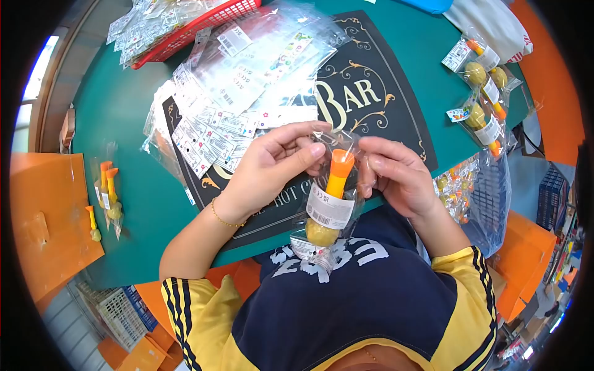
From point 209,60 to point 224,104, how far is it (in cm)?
9.6

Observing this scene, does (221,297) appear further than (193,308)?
Yes

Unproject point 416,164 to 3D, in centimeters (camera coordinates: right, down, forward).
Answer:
(13.2, -2.6, 18.9)

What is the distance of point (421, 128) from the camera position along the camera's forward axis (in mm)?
234

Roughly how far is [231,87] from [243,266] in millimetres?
519

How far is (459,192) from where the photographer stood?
62.3cm

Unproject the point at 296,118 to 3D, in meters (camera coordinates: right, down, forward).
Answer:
(-0.007, -0.094, 0.248)

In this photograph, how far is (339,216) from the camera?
0.20 m

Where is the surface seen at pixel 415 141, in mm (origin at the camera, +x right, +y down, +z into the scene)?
(168, -68, 239)

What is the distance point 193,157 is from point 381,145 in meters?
0.27

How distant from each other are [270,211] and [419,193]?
0.665 ft

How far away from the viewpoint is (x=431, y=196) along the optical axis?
188 mm

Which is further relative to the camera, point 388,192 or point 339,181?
point 388,192

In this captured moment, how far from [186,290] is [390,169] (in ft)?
1.06

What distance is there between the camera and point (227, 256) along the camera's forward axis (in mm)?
294

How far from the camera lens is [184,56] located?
24.0cm

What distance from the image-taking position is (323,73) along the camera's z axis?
0.23 metres

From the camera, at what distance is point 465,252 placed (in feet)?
0.75

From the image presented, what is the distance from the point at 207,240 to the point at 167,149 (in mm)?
191

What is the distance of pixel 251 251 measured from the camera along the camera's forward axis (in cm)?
29.2
